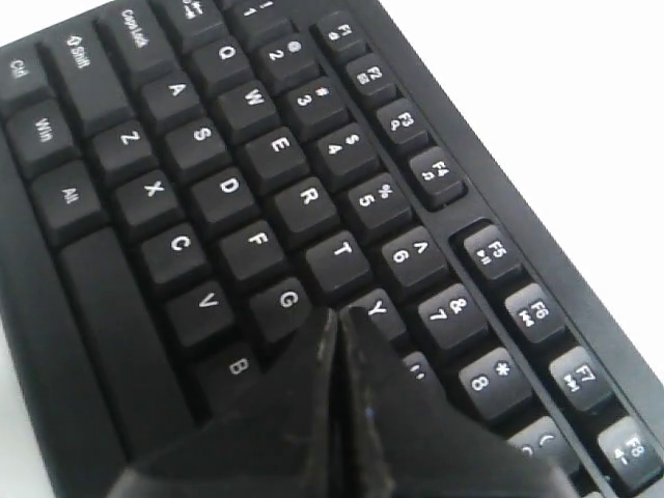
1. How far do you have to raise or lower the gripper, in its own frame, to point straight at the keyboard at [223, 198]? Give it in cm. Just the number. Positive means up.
+3.1
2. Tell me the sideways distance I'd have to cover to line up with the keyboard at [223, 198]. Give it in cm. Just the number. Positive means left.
+3.1
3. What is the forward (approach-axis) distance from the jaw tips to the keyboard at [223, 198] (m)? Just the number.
0.037
